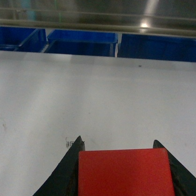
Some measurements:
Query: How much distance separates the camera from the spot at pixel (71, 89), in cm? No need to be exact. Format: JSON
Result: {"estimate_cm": 37}
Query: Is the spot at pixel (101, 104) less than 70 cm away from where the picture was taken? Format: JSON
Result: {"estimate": true}
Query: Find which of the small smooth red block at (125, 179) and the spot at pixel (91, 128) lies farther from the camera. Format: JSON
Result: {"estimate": "spot at pixel (91, 128)"}
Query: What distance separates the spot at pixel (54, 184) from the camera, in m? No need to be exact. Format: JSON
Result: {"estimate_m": 0.06}
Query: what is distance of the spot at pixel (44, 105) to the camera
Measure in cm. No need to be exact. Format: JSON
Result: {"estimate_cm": 34}
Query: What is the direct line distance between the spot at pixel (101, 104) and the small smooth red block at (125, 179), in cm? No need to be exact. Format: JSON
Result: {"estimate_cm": 27}
